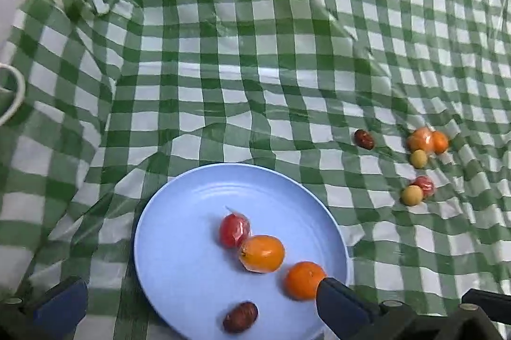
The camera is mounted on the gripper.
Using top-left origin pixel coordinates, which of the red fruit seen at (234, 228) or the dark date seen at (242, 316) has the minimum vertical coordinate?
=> the red fruit
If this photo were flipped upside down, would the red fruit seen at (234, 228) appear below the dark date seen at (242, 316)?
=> yes
